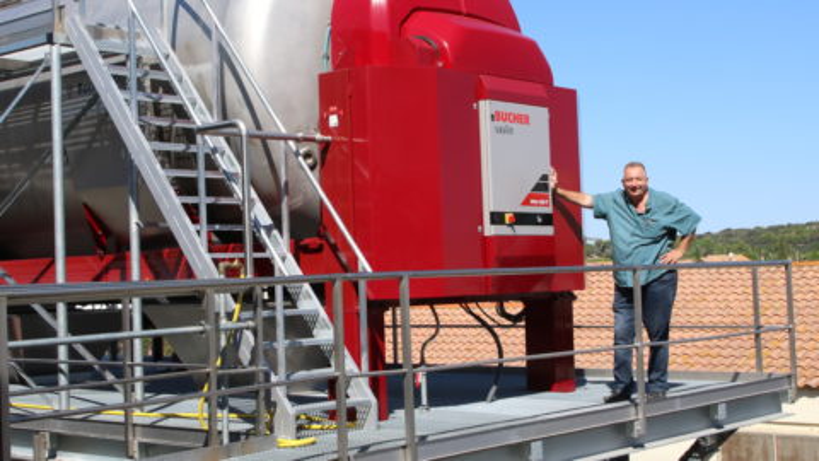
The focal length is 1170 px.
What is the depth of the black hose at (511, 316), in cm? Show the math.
Edge pixels: (495, 307), (525, 316)
Actual size ≈ 27.2 cm
Size in pixels = √((525 - 495)² + (316 - 307)²) = 31 px
Depth = focal length · actual size / size in pixels = 1170 · 27.2 / 31 = 1026.6 cm
